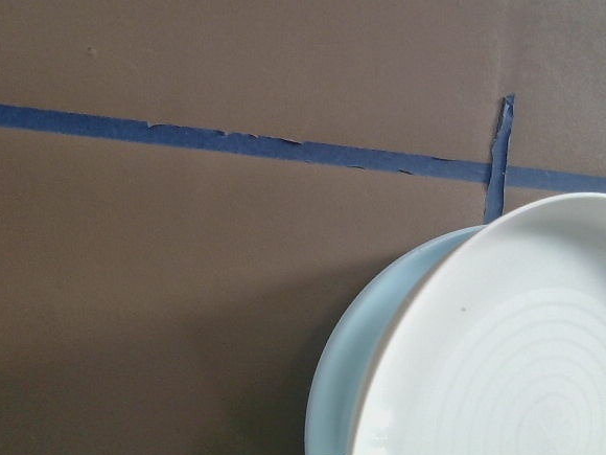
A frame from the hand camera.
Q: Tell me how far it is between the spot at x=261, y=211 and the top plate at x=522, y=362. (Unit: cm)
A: 12.4 cm
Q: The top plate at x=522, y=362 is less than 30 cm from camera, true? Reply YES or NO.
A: YES
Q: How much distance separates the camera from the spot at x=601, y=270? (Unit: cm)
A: 18.6 cm
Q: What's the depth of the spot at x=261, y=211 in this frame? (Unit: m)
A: 0.223 m
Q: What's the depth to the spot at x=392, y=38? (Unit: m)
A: 0.231 m
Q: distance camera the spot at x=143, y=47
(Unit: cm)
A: 21.8 cm
